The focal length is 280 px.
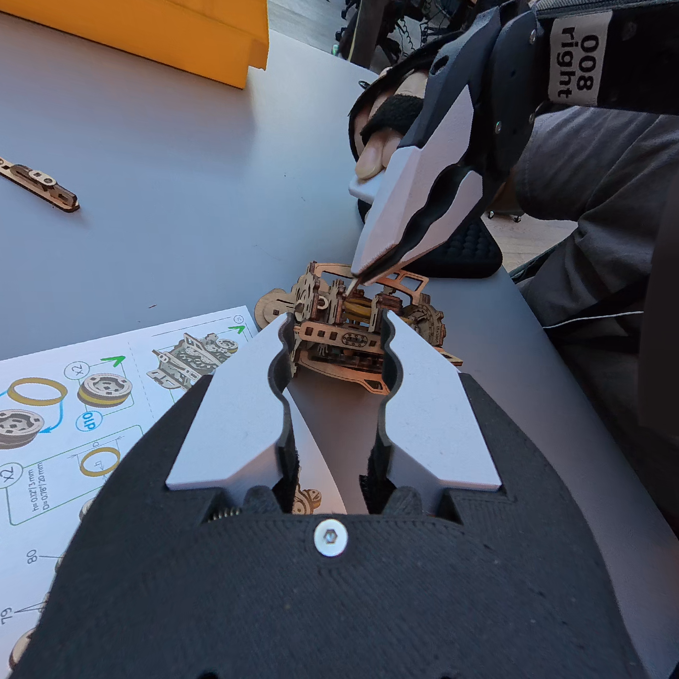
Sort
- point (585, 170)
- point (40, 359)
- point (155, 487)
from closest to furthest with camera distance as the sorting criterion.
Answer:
point (155, 487) → point (40, 359) → point (585, 170)

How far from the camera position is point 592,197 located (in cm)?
29.8

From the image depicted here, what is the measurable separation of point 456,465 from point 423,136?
0.462 feet

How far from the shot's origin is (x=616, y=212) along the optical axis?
10.65 inches

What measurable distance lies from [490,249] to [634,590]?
0.324 meters

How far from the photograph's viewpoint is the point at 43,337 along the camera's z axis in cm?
14.7

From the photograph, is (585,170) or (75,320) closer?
(75,320)

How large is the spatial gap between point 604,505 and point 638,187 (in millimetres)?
281

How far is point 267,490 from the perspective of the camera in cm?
6.1

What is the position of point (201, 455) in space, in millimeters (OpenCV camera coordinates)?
(-33, 28, 68)

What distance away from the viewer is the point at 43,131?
20.4cm

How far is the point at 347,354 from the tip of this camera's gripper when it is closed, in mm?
24

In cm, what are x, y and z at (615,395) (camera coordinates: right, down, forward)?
(27.3, 5.6, 28.2)

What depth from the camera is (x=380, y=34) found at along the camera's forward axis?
2.141 metres

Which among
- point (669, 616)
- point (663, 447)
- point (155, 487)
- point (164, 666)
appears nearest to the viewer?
point (164, 666)

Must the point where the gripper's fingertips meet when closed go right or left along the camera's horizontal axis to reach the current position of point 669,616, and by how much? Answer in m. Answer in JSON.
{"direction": "right", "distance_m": 0.248}

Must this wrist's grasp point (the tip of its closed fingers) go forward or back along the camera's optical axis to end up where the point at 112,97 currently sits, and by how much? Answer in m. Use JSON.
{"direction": "forward", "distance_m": 0.093}

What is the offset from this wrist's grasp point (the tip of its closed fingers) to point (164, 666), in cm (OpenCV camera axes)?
(-2.3, 5.8, -11.5)

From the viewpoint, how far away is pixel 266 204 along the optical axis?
256 mm

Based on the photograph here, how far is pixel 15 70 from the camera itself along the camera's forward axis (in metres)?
0.219

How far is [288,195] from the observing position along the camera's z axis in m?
0.275

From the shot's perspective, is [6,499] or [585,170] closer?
[6,499]

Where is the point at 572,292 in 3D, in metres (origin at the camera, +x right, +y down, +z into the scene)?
(0.249, -0.050, 0.305)

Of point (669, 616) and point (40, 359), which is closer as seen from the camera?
point (40, 359)

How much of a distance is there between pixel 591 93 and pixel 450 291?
171 mm

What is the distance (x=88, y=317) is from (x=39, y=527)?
0.331 feet

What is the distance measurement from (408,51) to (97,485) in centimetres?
407.7
